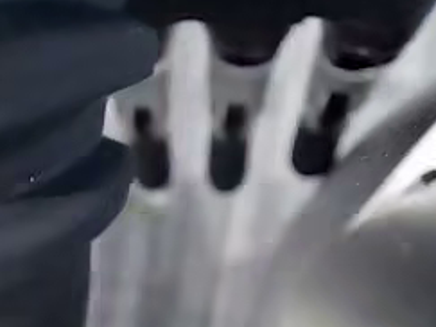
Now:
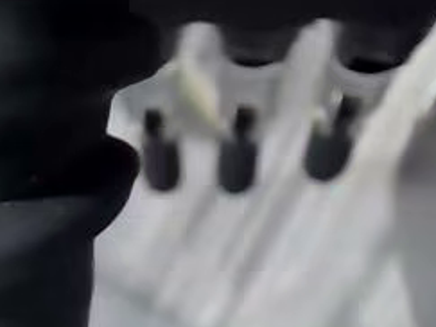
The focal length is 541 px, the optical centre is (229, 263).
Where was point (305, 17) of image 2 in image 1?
on the gripper
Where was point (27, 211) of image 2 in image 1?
on the gripper
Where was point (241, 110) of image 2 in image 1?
on the gripper
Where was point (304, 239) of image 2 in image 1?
out of view
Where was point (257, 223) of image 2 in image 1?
out of view
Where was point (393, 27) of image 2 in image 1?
on the gripper
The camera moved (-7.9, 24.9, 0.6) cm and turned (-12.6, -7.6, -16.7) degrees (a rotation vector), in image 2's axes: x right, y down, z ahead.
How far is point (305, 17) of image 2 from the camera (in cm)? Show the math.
Same point in image 1: it moves with the camera, so can't triangulate
Depth ≈ 7.5 cm
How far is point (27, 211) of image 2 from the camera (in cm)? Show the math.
Same point in image 1: it moves with the camera, so can't triangulate
Depth ≈ 5.1 cm
